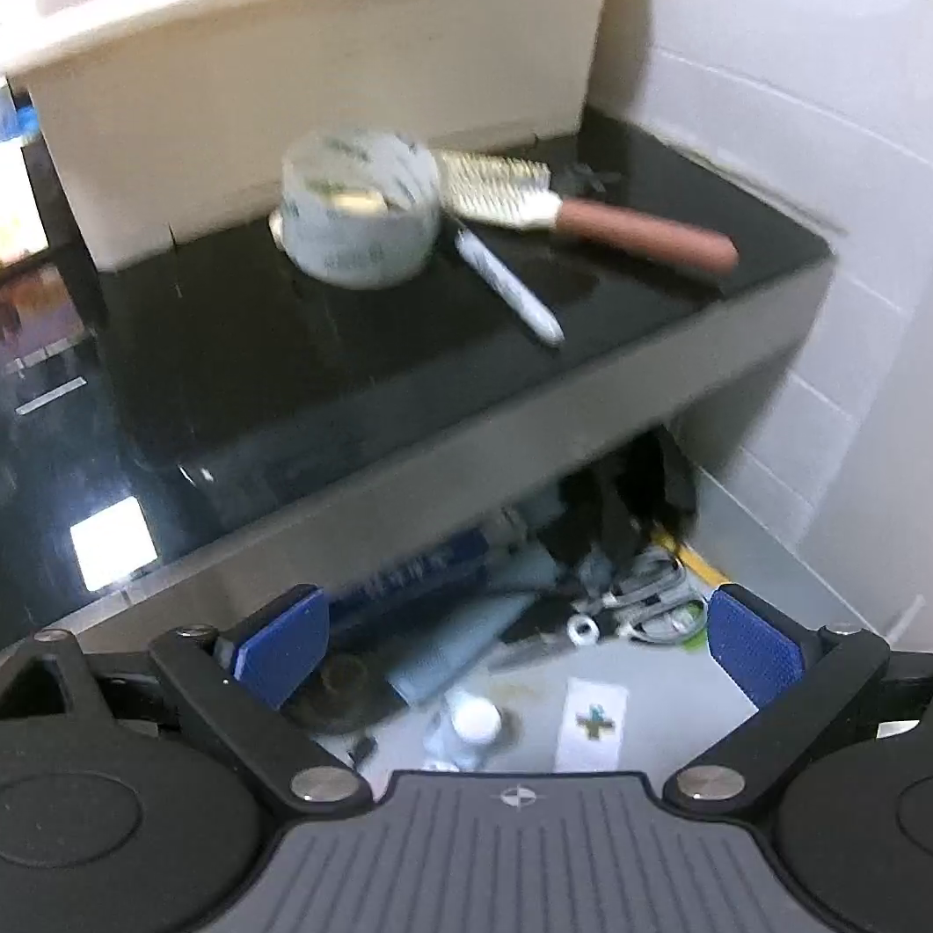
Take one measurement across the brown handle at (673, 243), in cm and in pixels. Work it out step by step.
Real span ≈ 10.0 cm
Edges: (558, 213), (738, 261)
Span in pixels = √((738 - 558)² + (261 - 213)²) = 186 px
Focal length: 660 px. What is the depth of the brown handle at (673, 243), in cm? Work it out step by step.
Depth = focal length × real span / span in pixels = 660 × 10.0 / 186 = 35.5 cm
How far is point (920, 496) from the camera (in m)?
0.373
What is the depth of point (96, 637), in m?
0.186
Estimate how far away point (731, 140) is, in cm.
38.8
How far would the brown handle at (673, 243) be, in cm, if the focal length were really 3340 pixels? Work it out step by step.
Depth = focal length × real span / span in pixels = 3340 × 10.0 / 186 = 179.6 cm
